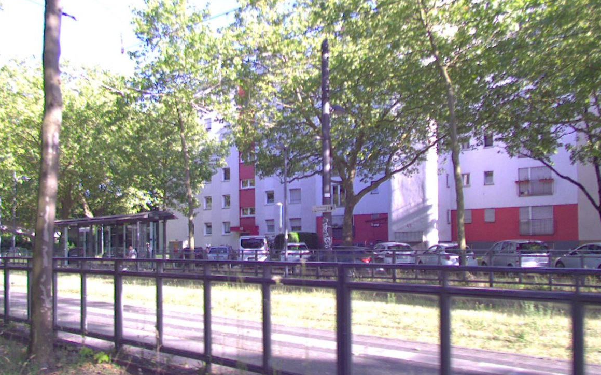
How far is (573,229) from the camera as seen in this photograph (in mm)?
36390

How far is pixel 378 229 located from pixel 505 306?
1315 inches

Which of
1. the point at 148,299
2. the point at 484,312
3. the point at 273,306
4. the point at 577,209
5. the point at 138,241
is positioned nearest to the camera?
the point at 484,312

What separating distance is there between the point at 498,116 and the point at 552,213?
14.4 m

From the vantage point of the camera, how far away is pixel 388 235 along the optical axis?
4371 cm

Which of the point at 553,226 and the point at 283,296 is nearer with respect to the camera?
the point at 283,296

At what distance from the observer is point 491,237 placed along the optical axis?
3925cm

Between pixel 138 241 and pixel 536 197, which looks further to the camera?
pixel 536 197

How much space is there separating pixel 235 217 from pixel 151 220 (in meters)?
28.9

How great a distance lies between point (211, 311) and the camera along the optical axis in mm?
10392

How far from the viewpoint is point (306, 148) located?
97.4 ft

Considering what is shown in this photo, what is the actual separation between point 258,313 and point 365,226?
3512cm

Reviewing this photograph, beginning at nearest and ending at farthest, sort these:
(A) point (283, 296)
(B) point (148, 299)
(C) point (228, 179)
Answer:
(B) point (148, 299), (A) point (283, 296), (C) point (228, 179)

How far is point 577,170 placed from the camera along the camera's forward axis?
120 ft

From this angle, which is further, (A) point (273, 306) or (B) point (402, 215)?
(B) point (402, 215)

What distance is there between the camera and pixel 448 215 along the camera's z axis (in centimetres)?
4080

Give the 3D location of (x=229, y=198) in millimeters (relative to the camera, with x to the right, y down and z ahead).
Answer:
(-7727, 1182, 55870)

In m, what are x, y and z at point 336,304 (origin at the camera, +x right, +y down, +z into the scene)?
(0.83, 2.63, 11.84)

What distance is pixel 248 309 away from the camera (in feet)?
35.4

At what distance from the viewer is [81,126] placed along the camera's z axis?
31.5 metres

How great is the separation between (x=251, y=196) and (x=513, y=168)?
24446mm

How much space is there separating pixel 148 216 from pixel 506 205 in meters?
27.1

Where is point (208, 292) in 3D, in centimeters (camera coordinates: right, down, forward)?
(-270, 301, 1495)
